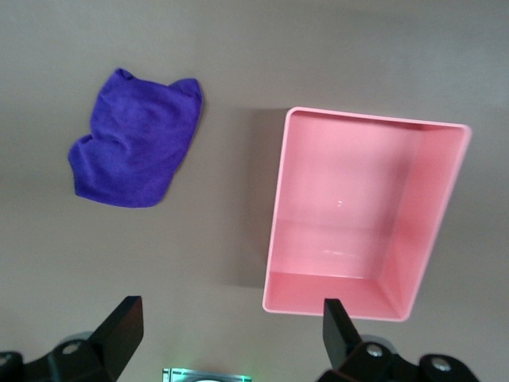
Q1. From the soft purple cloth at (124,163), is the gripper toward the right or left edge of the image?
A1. right

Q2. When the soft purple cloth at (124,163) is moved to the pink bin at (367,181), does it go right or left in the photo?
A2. right

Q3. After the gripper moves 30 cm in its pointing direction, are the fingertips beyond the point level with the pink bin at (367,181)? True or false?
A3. false

